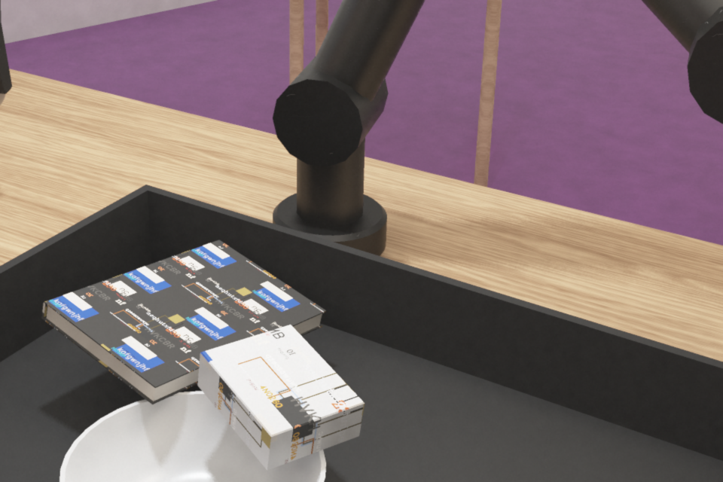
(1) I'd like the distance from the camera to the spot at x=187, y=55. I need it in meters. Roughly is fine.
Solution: Roughly 3.38 m
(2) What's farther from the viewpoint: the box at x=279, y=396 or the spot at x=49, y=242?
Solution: The spot at x=49, y=242
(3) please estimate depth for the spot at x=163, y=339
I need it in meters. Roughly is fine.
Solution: Roughly 0.91 m
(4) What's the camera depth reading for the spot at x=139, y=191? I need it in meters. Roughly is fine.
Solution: Roughly 1.10 m
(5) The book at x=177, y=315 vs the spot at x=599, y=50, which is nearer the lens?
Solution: The book at x=177, y=315
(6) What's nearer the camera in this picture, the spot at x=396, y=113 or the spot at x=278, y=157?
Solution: The spot at x=278, y=157
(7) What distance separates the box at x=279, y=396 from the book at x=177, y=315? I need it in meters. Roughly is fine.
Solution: Roughly 0.14 m
